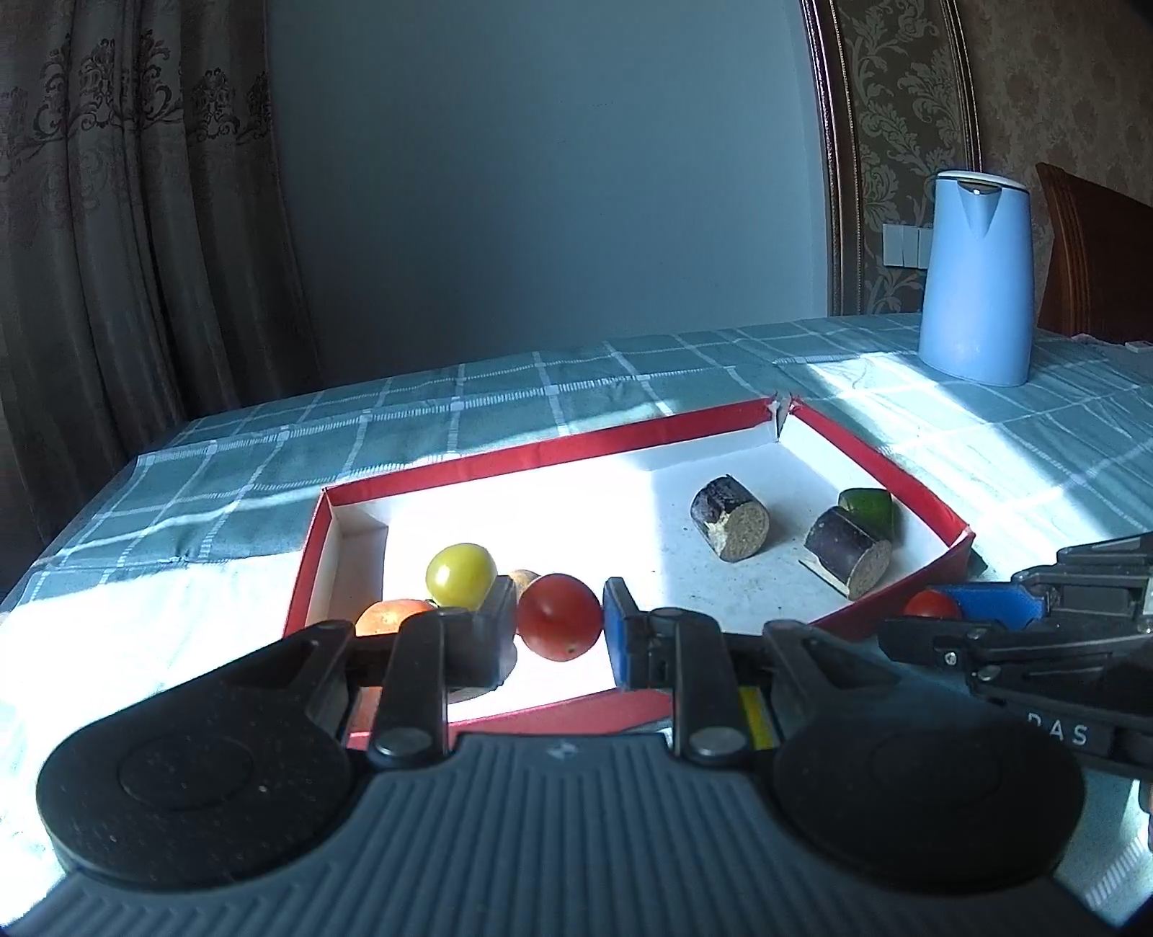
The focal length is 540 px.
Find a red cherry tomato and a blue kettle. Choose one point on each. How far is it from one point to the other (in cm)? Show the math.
Red cherry tomato: at (558, 610), depth ≈ 14.1 cm
Blue kettle: at (978, 281), depth ≈ 42.3 cm
Offset in the image plane ≈ 50.2 cm
Depth offset = 42.3 - 14.1 = 28.2 cm
Total distance = √(offset in the image plane² + depth offset²) = √(50.2² + 28.2²) = 57.6 cm
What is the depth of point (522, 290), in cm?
116.2
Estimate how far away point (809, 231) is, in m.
1.00
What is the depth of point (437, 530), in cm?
31.6
